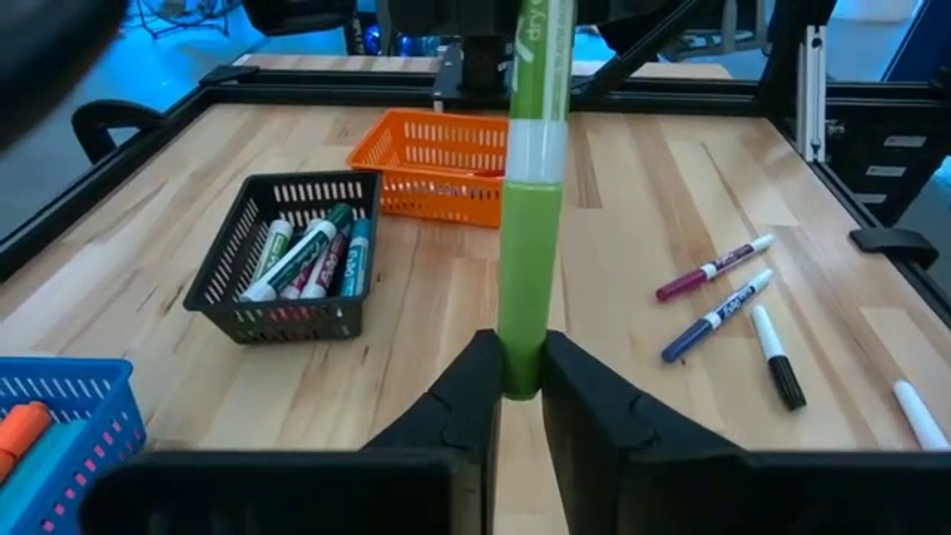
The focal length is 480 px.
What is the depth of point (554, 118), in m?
0.086
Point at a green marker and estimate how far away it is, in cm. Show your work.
Pixel: (523, 339)
Opposite edges: (502, 196), (560, 201)
Size in the image = sqrt((560 - 502)**2 + (201 - 196)**2) = 58 px
Real size ~ 1.1 cm
Distance = focal length * real size / size in the image = 480 * 1.1 / 58 = 9.1 cm
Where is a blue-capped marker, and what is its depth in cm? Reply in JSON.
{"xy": [705, 326], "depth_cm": 33.0}
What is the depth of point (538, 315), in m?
0.098
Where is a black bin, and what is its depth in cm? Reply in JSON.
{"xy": [291, 195], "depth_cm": 40.8}
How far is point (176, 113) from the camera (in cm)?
58.0
